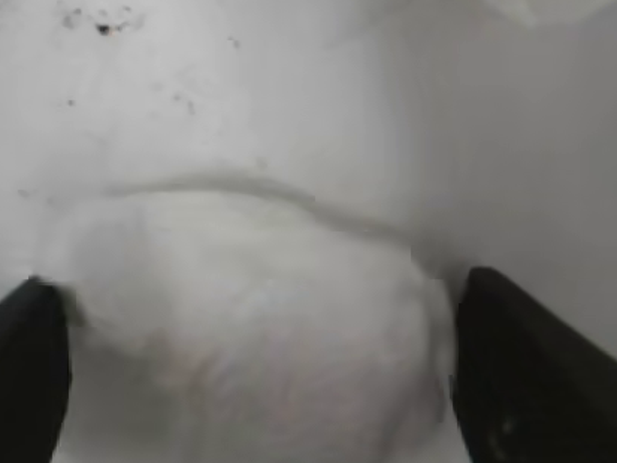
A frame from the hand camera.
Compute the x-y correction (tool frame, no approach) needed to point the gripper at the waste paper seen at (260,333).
left by 0.1 cm / up by 0.6 cm
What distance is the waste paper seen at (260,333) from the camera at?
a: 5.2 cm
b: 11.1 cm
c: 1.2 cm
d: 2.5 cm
b
